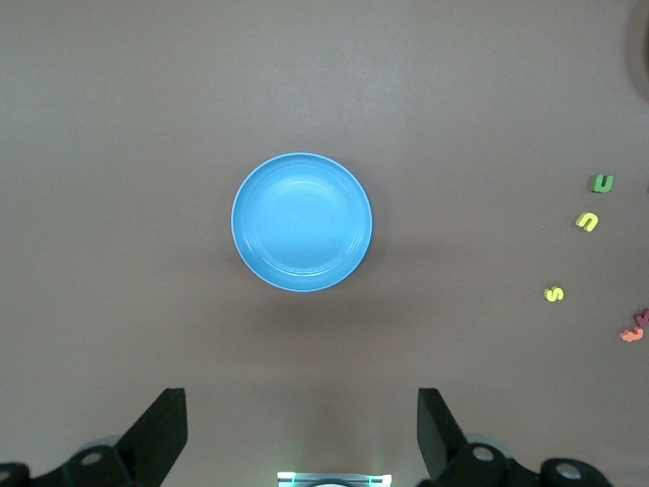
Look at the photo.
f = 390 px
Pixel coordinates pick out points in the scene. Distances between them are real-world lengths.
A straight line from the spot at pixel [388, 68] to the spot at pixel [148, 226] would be 16.0 inches long.
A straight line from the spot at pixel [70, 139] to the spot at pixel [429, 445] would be 24.1 inches long.
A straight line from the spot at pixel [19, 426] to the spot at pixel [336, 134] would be 27.7 inches long.
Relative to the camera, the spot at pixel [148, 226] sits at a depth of 22.6 inches.
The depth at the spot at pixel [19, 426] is 25.7 inches.
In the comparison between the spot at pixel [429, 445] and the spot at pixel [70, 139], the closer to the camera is the spot at pixel [429, 445].
